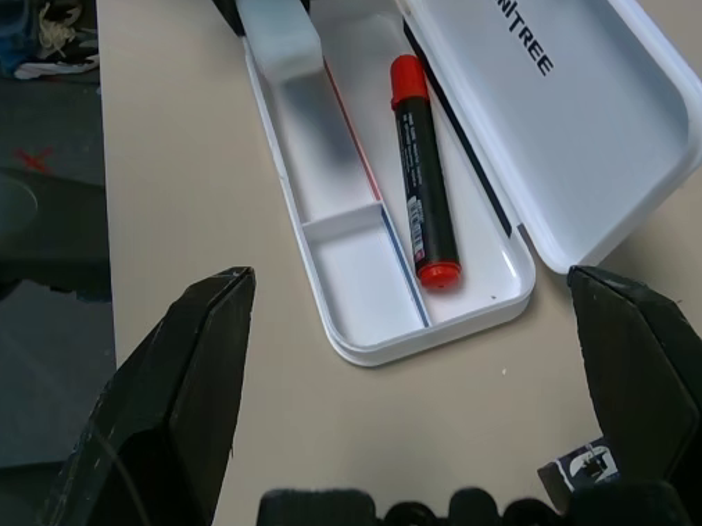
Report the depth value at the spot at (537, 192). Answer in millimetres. 218 mm
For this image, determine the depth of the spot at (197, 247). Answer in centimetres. 24.5 cm
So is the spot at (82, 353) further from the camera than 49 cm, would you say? yes
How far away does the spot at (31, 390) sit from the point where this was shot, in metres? 1.043 m
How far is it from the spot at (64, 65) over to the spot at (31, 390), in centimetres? 79.7 cm
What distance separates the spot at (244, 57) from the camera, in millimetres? 296 mm
